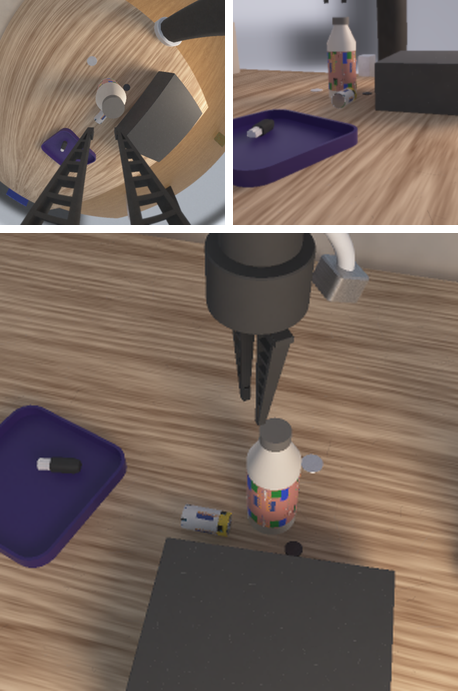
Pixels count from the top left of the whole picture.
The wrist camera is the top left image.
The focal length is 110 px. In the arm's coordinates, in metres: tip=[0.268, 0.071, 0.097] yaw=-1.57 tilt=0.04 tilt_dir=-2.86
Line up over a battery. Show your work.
Battery: pixel (100, 117)
Spot straight below the gripper: (103, 110)
Error right in the picture ≈ -0.009 m
Error up in the picture ≈ -0.057 m
Picture right, in the arm's axes = (cos(yaw), sin(yaw)) = (cos(-1.57), sin(-1.57)) = (0.001, -1.000)
Picture up, in the arm's axes = (-sin(yaw), cos(yaw)) = (1.000, 0.001)
Move = error right × picture right + error up × picture up = -0.009 × (0.001, -1.000) + (-0.057) × (1.000, 0.001) = (-0.057, 0.009) m
New position = tip + move = (0.268, 0.071) + (-0.057, 0.009) = (0.211, 0.080) m
Distance to move = √((-0.057)² + 0.009²) = 0.058 m
Lined up to begin with (within 0.02 m)? 0.058 ≥ 0.02, so no
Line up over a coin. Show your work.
Coin: pixel (126, 87)
Spot straight below the gripper: (103, 110)
Error right in the picture ≈ 0.061 m
Error up in the picture ≈ 0.020 m
Picture right, in the arm's axes = (cos(yaw), sin(yaw)) = (cos(-1.57), sin(-1.57)) = (0.001, -1.000)
Picture up, in the arm's axes = (-sin(yaw), cos(yaw)) = (1.000, 0.001)
Move = error right × picture right + error up × picture up = 0.061 × (0.001, -1.000) + 0.020 × (1.000, 0.001) = (0.020, -0.061) m
New position = tip + move = (0.268, 0.071) + (0.020, -0.061) = (0.288, 0.010) m
Distance to move = √(0.020² + (-0.061)²) = 0.064 m
Lined up to begin with (within 0.02 m)? 0.064 ≥ 0.02, so no
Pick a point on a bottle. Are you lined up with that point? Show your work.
Bottle: pixel (111, 101)
Spot straight below the gripper: (103, 110)
Error right in the picture ≈ 0.010 m
Error up in the picture ≈ 0.026 m
Picture right, in the arm's axes = (cos(yaw), sin(yaw)) = (cos(-1.57), sin(-1.57)) = (0.001, -1.000)
Picture up, in the arm's axes = (-sin(yaw), cos(yaw)) = (1.000, 0.001)
Move = error right × picture right + error up × picture up = 0.010 × (0.001, -1.000) + 0.026 × (1.000, 0.001) = (0.026, -0.010) m
New position = tip + move = (0.268, 0.071) + (0.026, -0.010) = (0.294, 0.061) m
Distance to move = √(0.026² + (-0.010)²) = 0.028 m
Lined up (within 0.02 m)? 0.028 ≥ 0.02, so no
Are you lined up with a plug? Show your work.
Plug: pixel (64, 145)
Spot straight below the gripper: (103, 110)
Error right in the picture ≈ -0.134 m
Error up in the picture ≈ -0.168 m
Picture right, in the arm's axes = (cos(yaw), sin(yaw)) = (cos(-1.57), sin(-1.57)) = (0.001, -1.000)
Picture up, in the arm's axes = (-sin(yaw), cos(yaw)) = (1.000, 0.001)
Move = error right × picture right + error up × picture up = -0.134 × (0.001, -1.000) + (-0.168) × (1.000, 0.001) = (-0.168, 0.134) m
New position = tip + move = (0.268, 0.071) + (-0.168, 0.134) = (0.100, 0.205) m
Distance to move = √((-0.168)² + 0.134²) = 0.215 m
Lined up (within 0.02 m)? 0.215 ≥ 0.02, so no
